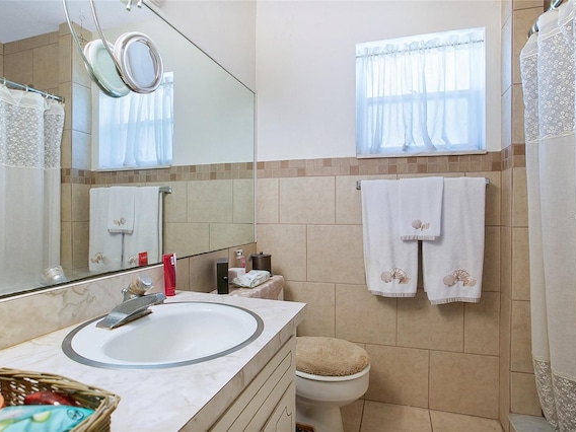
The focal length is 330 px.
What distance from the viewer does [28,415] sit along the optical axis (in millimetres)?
363

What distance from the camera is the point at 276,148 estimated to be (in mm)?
2038

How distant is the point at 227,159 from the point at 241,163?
14 centimetres

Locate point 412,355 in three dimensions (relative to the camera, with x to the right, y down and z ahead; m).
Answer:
(0.68, 0.76, 1.83)

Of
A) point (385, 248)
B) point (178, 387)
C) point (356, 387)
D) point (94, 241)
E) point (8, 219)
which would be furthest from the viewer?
point (385, 248)

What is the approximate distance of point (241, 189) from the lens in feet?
6.38

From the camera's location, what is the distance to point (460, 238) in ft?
5.52

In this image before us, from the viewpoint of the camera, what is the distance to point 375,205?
1784 millimetres

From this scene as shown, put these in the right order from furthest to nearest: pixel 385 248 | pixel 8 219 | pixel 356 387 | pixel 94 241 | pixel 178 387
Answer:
1. pixel 385 248
2. pixel 356 387
3. pixel 94 241
4. pixel 8 219
5. pixel 178 387

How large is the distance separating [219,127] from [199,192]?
1.30 ft

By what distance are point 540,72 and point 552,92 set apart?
0.12 metres

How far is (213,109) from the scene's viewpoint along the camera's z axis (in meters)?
1.69

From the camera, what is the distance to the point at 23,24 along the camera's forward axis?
2.54 ft

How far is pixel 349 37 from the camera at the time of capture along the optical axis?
1902mm

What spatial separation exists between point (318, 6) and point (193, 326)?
73.8 inches

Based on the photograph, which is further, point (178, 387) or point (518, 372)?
point (518, 372)

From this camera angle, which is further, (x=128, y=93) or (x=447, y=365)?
(x=447, y=365)

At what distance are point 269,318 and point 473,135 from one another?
150cm

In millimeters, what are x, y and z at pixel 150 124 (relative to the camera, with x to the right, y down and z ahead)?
(-518, -346, 1239)

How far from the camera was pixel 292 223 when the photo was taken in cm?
200

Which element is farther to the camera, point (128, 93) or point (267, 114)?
point (267, 114)

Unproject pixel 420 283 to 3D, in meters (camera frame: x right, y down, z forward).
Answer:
(0.71, 0.36, 1.81)

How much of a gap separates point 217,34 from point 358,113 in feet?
2.84
